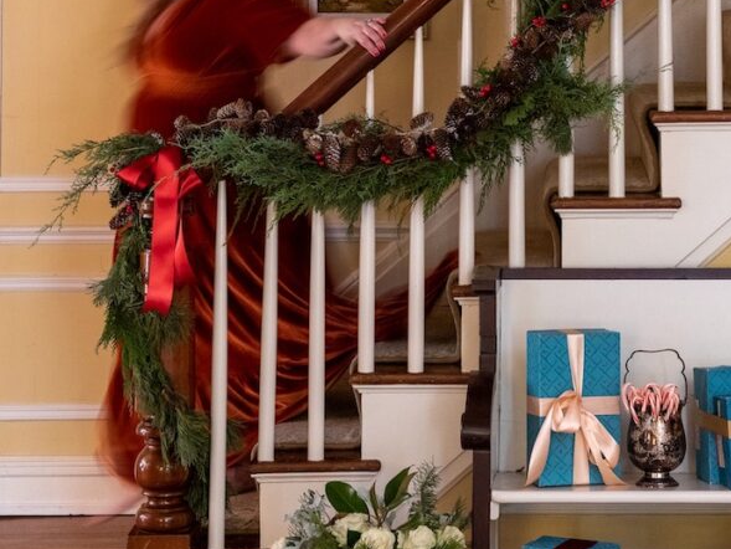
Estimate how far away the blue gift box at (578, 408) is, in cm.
283.4
